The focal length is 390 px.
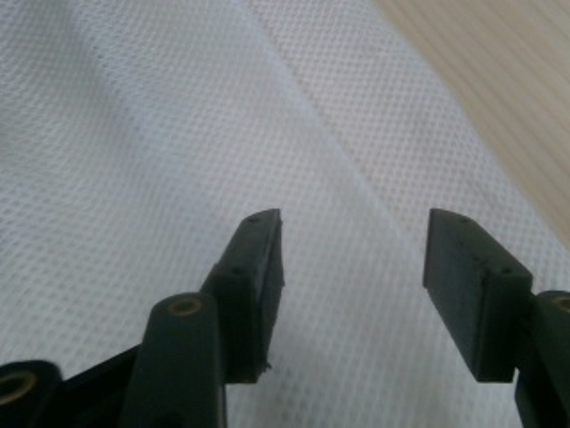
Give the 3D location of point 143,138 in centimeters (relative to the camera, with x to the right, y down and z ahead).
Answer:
(-6.4, -3.4, 18.2)

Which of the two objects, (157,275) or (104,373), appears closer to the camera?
(104,373)

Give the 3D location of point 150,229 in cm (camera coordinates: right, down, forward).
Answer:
(-5.7, 0.6, 17.0)

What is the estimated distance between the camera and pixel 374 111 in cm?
17.6

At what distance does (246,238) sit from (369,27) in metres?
0.15

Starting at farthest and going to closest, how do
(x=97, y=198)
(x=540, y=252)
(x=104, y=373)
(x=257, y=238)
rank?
(x=97, y=198) → (x=540, y=252) → (x=257, y=238) → (x=104, y=373)

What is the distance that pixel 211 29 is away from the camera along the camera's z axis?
0.634 feet

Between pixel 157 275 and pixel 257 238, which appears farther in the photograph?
pixel 157 275

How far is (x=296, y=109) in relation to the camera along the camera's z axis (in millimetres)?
179

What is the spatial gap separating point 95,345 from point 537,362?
0.15m

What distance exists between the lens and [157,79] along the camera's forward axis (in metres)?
0.19

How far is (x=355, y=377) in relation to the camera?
0.15 metres

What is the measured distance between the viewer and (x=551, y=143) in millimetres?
164

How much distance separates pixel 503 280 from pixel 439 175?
106mm

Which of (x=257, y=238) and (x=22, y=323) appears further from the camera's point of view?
(x=22, y=323)

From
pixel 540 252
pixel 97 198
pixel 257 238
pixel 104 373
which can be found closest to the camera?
pixel 104 373

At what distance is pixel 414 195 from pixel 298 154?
5.4 cm

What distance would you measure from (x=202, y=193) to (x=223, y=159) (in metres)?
0.02

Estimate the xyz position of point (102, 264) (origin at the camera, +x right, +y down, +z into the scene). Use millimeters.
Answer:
(-75, 21, 167)

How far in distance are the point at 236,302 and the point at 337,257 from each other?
9.2 centimetres

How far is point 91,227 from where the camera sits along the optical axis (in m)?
0.17

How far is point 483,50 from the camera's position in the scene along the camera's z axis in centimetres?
17.9

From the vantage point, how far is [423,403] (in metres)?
0.14
